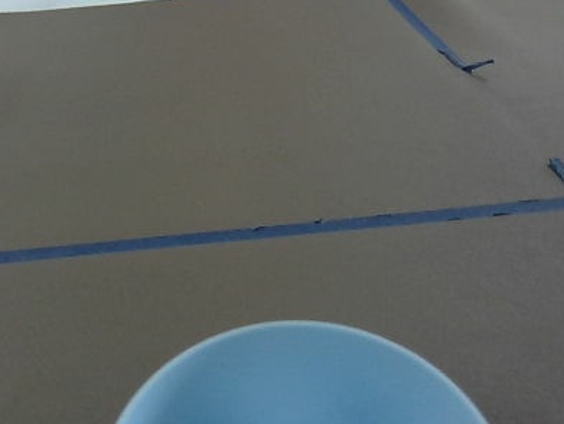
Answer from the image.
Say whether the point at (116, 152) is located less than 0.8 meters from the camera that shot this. yes
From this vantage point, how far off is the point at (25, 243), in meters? 0.327 meters, roughly.
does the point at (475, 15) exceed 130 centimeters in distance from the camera no
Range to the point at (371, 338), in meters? 0.154 meters.
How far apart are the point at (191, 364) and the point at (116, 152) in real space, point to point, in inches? Looks like 10.7 inches.
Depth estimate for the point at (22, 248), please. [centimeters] 32.3 centimeters.
